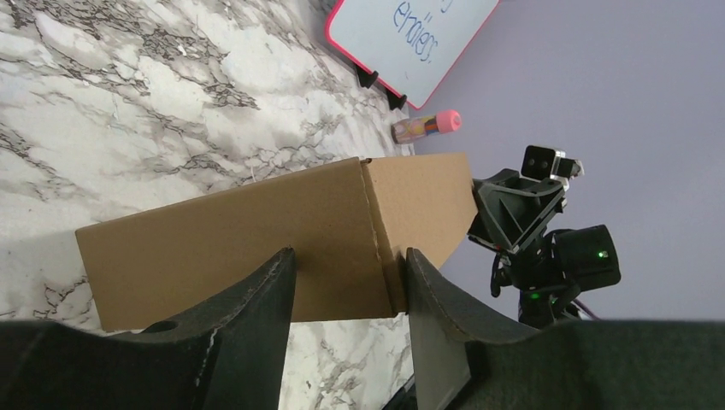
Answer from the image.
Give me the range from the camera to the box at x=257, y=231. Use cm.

Approx. 15.2 cm

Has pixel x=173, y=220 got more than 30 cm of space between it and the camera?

No

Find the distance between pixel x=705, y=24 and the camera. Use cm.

Approx. 67.9 cm

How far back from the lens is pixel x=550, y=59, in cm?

Approx. 79.2 cm

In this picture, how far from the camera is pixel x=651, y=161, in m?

Approx. 0.711 m

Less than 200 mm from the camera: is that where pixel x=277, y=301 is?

Yes

